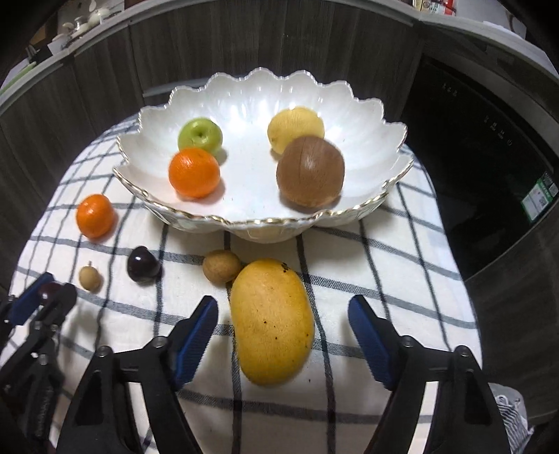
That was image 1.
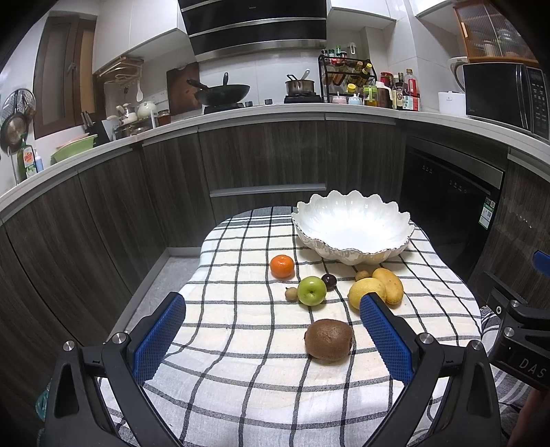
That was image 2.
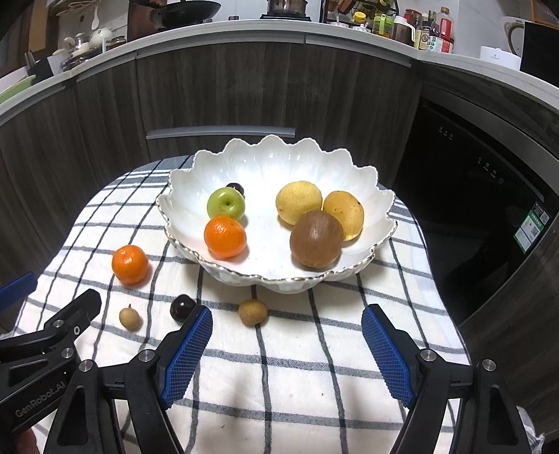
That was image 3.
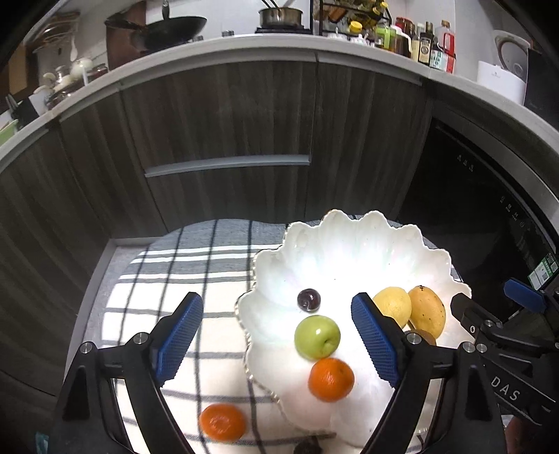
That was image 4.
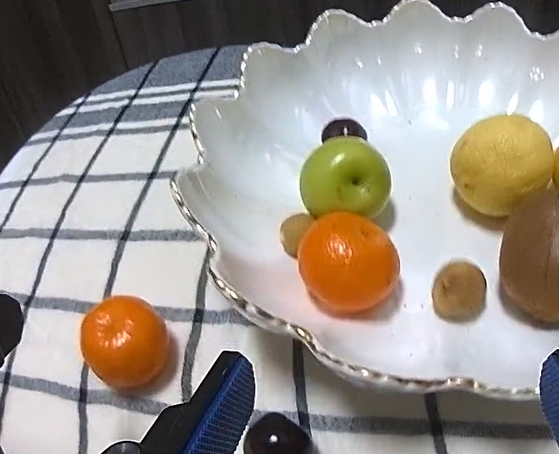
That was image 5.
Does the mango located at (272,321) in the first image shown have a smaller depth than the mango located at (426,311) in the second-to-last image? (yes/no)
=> yes
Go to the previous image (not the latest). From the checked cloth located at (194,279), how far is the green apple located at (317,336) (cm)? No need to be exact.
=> 19 centimetres
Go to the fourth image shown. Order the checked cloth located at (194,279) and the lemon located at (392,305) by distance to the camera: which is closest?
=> the lemon
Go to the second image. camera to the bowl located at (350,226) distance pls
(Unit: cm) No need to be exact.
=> 53 centimetres
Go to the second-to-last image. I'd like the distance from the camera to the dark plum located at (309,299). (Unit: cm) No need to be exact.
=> 24 centimetres
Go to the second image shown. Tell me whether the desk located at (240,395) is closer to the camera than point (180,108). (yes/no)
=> yes
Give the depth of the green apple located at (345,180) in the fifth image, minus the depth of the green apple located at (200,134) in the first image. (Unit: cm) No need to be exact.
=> 6 centimetres
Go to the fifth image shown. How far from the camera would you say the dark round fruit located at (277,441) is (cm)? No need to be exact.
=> 18 centimetres
